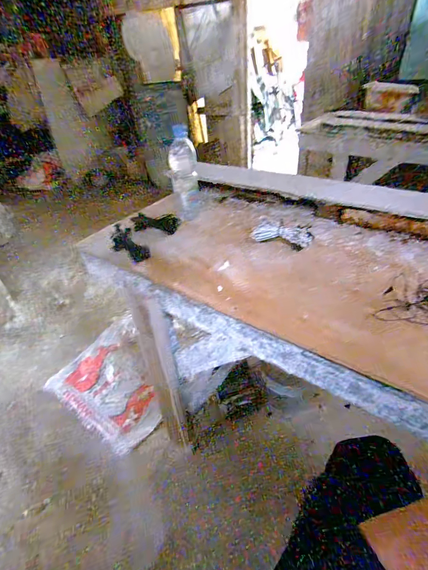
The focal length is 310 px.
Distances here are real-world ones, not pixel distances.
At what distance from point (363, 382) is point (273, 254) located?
0.323 metres

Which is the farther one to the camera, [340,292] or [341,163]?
[341,163]

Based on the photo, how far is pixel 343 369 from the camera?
0.501m

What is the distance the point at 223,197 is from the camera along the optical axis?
36.22 inches

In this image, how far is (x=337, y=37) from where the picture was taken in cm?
200.5

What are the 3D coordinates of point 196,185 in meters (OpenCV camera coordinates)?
(-0.050, -0.276, 0.847)

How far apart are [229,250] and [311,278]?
20.4cm

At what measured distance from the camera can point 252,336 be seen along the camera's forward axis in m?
0.580

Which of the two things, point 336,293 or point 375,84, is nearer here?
point 336,293

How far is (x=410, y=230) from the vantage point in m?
0.729

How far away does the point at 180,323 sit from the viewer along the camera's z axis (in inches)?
29.02

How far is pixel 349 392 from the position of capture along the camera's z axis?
1.652ft

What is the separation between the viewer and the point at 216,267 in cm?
68.3

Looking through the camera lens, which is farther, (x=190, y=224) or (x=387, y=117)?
(x=387, y=117)

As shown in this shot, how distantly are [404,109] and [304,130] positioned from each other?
46.5 centimetres

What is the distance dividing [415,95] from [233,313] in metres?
1.432

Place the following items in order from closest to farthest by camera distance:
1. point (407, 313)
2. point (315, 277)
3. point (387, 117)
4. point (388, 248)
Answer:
point (407, 313), point (315, 277), point (388, 248), point (387, 117)

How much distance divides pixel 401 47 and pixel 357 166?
41.84 inches

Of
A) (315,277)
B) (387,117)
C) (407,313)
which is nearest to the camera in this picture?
(407,313)

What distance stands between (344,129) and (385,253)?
109.8cm

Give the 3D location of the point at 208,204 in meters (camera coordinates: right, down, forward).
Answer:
(-0.015, -0.235, 0.894)

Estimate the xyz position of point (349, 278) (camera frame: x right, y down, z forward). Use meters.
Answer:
(0.274, -0.013, 0.617)

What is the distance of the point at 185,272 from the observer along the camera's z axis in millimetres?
682
